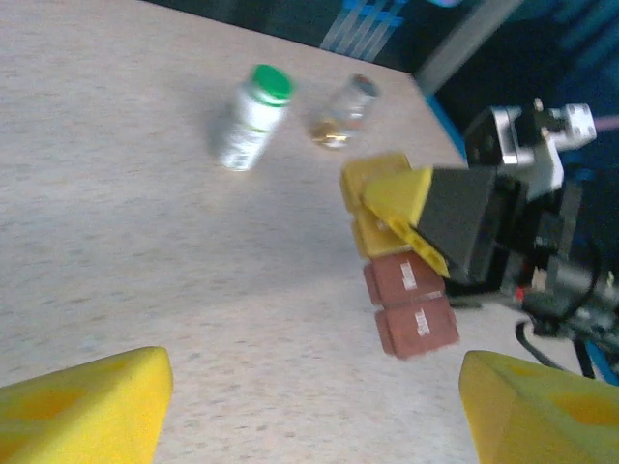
### In a horizontally mirrored copy of this shot, the green cap at pixel x=272, y=83 sits on which side of the grey cap at pixel x=365, y=85, right or left?
Right

### Splitting the image with a vertical line between the green cap at pixel x=272, y=83 and the grey cap at pixel x=365, y=85, is the green cap at pixel x=272, y=83 in the left or right part?
Left

